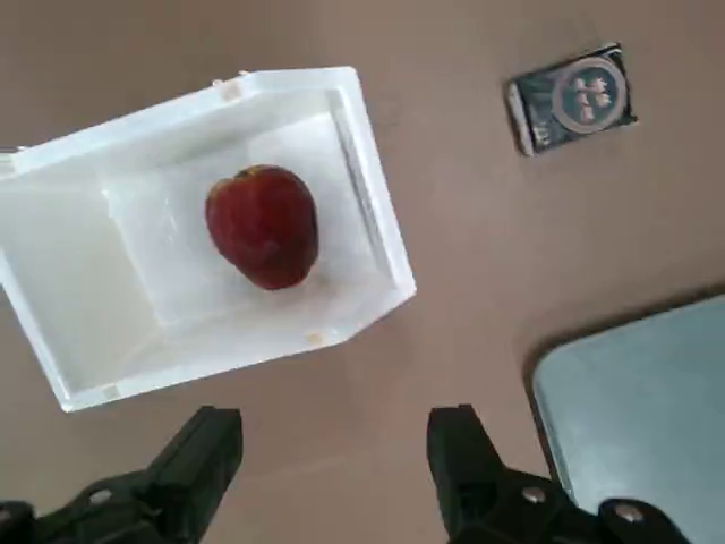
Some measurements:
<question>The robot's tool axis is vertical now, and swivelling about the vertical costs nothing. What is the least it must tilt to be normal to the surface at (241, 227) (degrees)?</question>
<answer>5°</answer>
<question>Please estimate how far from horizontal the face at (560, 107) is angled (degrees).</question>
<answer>3°</answer>
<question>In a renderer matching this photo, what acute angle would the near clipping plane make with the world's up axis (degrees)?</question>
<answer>76°</answer>
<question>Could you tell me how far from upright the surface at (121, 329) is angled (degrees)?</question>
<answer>0°</answer>
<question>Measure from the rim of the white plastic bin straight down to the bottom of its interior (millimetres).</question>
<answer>109 millimeters</answer>
